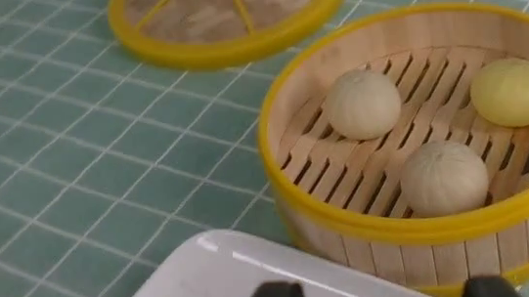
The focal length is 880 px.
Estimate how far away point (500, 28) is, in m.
0.63
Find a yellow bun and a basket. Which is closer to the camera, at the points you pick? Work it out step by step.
Yellow bun: pixel (510, 86), depth ≈ 56.1 cm
Basket: pixel (428, 42), depth ≈ 65.1 cm
Compare the depths: 56.1 < 65.1
Closer: yellow bun
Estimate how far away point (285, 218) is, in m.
0.55
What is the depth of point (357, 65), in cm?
65.6
